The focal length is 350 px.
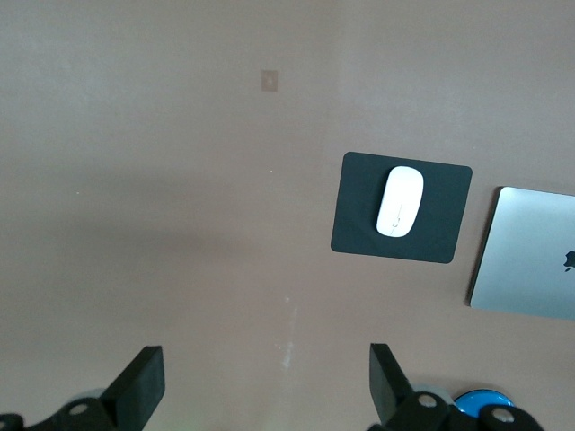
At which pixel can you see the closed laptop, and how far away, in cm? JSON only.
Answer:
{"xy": [530, 256], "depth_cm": 57.5}

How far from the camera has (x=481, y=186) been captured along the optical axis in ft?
1.815

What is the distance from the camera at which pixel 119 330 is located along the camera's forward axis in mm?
599

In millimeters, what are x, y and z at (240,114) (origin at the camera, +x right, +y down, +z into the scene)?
(-75, -158, 523)

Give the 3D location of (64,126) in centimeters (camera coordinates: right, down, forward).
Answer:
(-34.2, -14.1, 52.2)

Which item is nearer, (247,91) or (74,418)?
(74,418)

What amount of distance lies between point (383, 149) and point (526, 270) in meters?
0.323

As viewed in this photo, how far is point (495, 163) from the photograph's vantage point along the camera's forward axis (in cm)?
54.6

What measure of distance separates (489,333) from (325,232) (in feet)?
1.145

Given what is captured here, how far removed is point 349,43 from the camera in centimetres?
50.4

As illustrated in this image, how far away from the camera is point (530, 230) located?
1.854 feet

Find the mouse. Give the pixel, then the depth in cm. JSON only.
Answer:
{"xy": [400, 201], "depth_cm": 54.2}

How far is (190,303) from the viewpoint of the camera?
0.589m

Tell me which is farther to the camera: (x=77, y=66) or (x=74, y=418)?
(x=77, y=66)

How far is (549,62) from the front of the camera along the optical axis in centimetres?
51.4

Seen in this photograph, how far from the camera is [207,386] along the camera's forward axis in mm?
626

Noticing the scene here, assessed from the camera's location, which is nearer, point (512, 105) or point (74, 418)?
point (74, 418)

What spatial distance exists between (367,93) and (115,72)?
1.223 feet

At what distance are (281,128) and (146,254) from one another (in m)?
0.298
